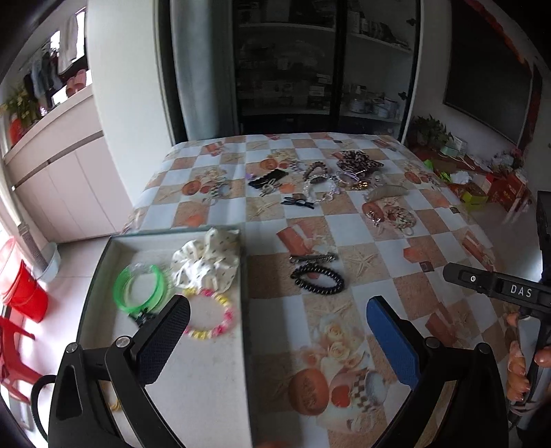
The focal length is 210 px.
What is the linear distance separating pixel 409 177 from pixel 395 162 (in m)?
0.071

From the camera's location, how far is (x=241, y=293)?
227 millimetres

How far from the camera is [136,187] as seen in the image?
0.677 m

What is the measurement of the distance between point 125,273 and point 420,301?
1.325 ft

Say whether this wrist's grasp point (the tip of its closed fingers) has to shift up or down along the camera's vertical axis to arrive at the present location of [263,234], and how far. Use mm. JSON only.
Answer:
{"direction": "up", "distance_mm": 37}

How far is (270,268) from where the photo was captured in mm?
271

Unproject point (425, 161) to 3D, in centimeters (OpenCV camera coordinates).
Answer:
(93.5, -47.2, 105.4)

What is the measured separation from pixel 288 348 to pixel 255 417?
8.4 cm

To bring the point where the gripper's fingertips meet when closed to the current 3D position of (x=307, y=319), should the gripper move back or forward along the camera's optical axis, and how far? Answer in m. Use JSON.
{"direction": "forward", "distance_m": 0.094}

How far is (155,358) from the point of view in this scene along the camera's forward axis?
6.5 centimetres

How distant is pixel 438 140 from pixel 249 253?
1.685 meters

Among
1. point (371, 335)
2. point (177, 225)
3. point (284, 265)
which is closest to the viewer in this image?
point (371, 335)

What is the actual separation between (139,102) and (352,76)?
3.424 ft

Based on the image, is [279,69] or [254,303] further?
[279,69]

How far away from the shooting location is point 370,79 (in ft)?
2.952

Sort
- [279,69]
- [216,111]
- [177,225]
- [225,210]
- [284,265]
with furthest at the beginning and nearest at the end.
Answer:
1. [279,69]
2. [216,111]
3. [225,210]
4. [177,225]
5. [284,265]

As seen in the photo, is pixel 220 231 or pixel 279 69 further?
pixel 279 69

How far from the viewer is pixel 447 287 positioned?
23.7cm

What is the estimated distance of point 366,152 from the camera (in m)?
0.513

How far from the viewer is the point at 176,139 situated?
590 mm

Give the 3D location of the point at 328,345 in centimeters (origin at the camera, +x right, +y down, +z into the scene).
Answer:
(5.4, 11.7, 20.2)

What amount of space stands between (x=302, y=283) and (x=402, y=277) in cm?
14.6

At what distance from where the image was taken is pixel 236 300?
0.231 m

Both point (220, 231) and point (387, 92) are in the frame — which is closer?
point (220, 231)

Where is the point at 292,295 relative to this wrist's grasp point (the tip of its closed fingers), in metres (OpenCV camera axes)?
(0.018, 0.036, 0.115)

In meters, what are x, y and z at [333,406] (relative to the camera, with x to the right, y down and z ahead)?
(0.055, 0.169, 0.155)

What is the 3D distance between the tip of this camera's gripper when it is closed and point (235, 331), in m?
0.114
